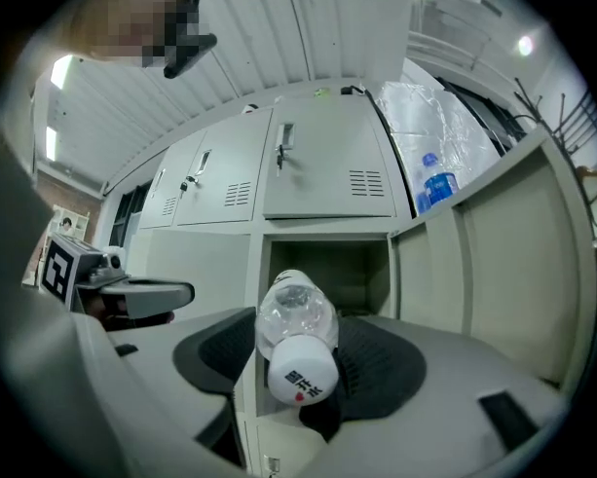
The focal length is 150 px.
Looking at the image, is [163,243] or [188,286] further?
[163,243]

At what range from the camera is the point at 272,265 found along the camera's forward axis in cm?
32.0

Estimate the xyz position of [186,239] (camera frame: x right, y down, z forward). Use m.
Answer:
(-0.245, 0.003, 0.275)

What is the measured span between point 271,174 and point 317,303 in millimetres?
277

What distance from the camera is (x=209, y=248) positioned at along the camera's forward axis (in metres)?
0.280

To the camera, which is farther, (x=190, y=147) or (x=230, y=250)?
(x=190, y=147)

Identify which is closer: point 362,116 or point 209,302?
point 209,302

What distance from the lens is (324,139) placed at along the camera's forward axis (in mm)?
303

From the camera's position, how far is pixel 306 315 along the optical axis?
0.272 ft

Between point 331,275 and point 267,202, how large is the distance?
18.71 inches

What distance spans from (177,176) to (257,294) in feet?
1.679

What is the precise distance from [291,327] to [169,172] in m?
0.697

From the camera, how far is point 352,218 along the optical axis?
26.3 centimetres

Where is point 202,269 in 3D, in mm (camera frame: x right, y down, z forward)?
(-199, 63, 269)

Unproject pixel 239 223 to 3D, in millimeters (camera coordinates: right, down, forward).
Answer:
(-131, -34, 309)

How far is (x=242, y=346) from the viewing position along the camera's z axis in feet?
0.241

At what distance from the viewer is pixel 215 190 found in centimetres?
35.0

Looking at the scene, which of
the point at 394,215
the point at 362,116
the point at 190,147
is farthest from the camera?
the point at 190,147

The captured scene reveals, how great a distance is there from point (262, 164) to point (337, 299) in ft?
1.922

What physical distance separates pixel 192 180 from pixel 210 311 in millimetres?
365

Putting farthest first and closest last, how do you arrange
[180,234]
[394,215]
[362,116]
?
[362,116], [180,234], [394,215]

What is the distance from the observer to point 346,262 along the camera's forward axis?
634 millimetres

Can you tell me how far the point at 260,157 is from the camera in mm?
345
